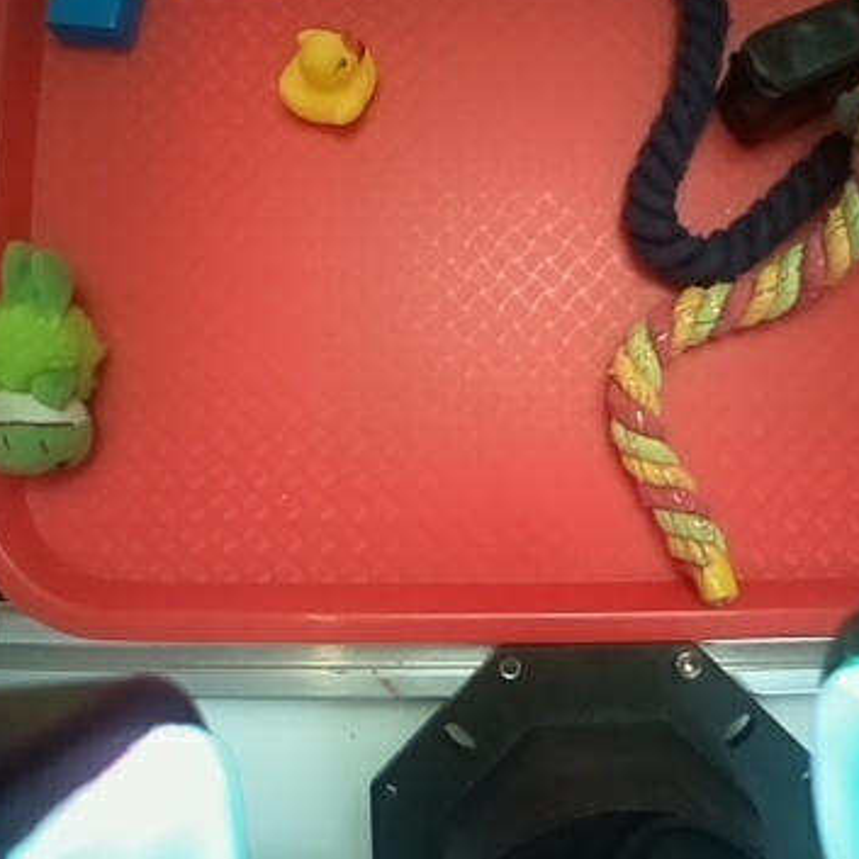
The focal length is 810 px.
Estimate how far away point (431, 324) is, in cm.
28.3
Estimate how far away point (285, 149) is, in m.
0.28
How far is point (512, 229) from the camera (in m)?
0.29
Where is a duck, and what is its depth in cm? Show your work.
Position in the image: (329, 79)
Opposite edges: (310, 123), (349, 37)
Span in the image = sqrt((349 - 310)^2 + (123 - 37)^2) = 94 px
Actual span ≈ 3.3 cm
Distance from the camera = focal length * actual span / span in the image = 810 * 3.3 / 94 = 28.4 cm
